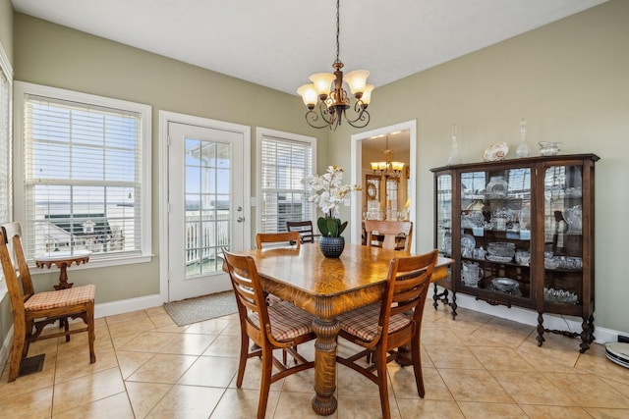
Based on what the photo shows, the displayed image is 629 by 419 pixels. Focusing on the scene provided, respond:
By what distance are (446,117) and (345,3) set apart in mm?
1725

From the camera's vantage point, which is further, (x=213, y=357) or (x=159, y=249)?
(x=159, y=249)

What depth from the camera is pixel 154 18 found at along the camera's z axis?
2.61 m

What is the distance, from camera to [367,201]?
7355 mm

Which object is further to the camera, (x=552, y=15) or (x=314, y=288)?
(x=552, y=15)

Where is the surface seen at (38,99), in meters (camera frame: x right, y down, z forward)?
(-2.47, -0.99, 2.64)

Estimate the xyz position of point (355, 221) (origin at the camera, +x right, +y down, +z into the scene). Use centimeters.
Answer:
(61, 18, 441)

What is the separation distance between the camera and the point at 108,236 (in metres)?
2.98

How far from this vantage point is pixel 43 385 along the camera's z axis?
1853 mm

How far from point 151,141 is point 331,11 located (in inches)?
88.5

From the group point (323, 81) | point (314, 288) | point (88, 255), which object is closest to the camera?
point (314, 288)

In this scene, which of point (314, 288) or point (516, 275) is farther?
point (516, 275)

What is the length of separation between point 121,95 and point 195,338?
8.25 feet

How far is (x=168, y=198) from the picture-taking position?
332 centimetres

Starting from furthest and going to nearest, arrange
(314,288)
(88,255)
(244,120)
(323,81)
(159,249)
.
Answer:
(244,120) > (159,249) > (88,255) > (323,81) > (314,288)

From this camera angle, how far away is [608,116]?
2.40 meters

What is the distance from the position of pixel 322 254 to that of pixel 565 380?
5.91ft

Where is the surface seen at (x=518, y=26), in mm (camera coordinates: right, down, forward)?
(1879, -1684, 2711)

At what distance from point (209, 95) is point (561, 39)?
3.62 metres

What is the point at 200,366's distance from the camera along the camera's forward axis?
2.07 m

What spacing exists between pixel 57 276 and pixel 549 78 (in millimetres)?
4857

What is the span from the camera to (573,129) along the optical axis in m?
2.56

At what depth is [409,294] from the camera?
1541 mm
